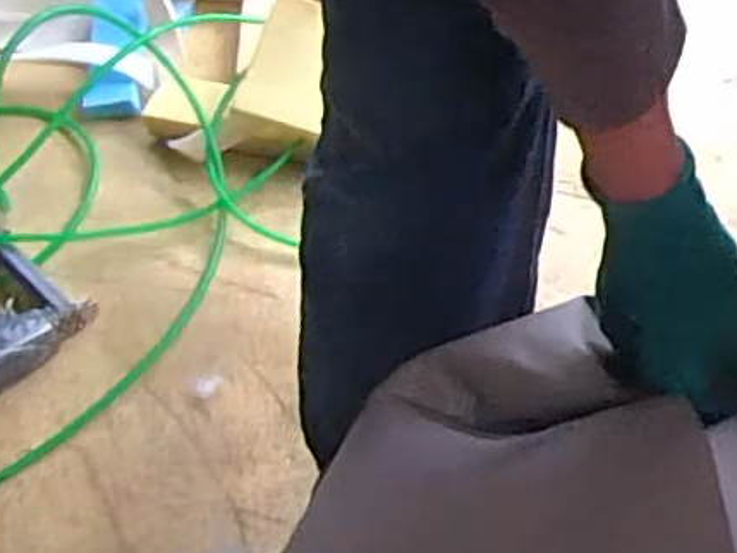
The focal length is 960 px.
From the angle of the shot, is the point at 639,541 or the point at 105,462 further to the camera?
the point at 105,462

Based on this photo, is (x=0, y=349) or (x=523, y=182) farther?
(x=0, y=349)

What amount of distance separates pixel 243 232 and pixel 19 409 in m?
0.285

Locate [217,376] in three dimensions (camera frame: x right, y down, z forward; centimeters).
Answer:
(-14.2, 9.5, 94.9)

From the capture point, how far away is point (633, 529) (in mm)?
427

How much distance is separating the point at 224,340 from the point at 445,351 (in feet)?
1.420

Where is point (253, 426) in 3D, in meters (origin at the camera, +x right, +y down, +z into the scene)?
(-0.104, 0.138, 0.916)

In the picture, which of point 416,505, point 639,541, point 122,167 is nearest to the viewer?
point 639,541

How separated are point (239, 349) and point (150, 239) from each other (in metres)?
0.190

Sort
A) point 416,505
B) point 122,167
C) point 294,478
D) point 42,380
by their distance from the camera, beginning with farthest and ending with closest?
point 122,167
point 42,380
point 294,478
point 416,505

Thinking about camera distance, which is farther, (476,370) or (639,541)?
(476,370)

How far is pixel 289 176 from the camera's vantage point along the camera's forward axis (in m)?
1.114

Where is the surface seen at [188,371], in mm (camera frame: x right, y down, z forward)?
(-171, 91, 956)

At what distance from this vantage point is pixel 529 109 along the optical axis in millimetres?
554

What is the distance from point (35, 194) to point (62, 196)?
6.1 centimetres

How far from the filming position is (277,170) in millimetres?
1120

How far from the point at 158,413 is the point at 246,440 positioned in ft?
0.294

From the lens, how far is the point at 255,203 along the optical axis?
43.13 inches

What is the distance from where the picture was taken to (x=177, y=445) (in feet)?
2.996

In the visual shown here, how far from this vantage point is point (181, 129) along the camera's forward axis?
1.218 metres

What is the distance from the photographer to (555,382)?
533 mm

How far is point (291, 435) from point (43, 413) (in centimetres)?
23.6

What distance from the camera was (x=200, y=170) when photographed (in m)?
1.162
